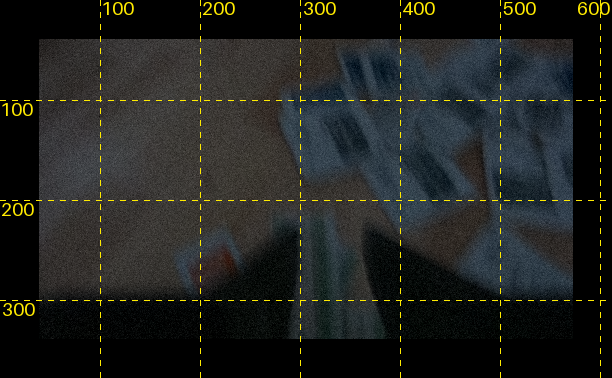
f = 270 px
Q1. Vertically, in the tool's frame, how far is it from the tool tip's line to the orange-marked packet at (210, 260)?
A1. Down by 2.7 cm.

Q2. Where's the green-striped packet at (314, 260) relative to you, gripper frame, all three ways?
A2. Left by 0.6 cm; down by 2.8 cm; forward by 2.2 cm.

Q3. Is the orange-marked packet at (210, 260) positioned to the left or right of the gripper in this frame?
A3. Left.

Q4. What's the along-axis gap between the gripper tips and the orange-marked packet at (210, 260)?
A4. 2.2 cm.

